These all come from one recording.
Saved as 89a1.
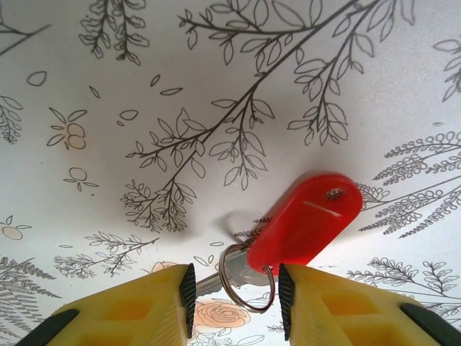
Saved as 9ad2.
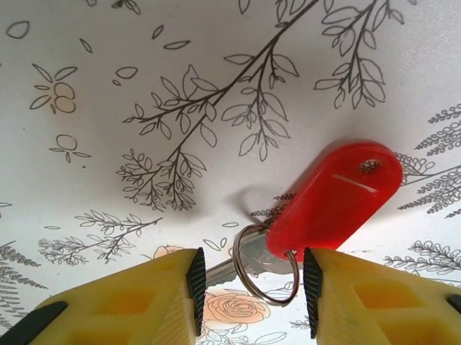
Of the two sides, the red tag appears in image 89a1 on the right.
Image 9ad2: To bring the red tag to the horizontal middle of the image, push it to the left.
